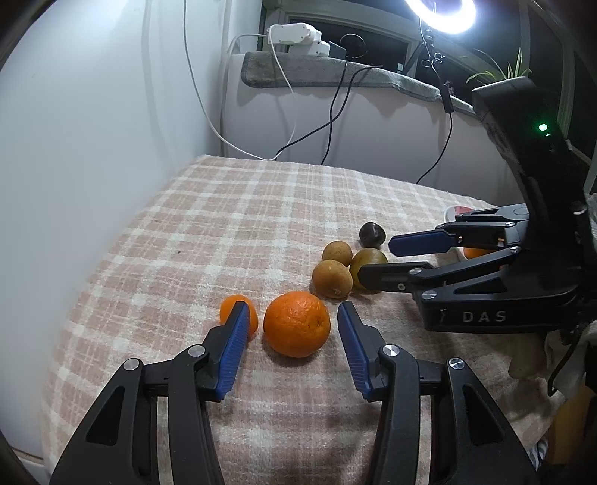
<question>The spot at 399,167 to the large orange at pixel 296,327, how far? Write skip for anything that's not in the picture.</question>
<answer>51.0 cm</answer>
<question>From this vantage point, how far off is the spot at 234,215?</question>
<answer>Somewhere near 22.8 cm.</answer>
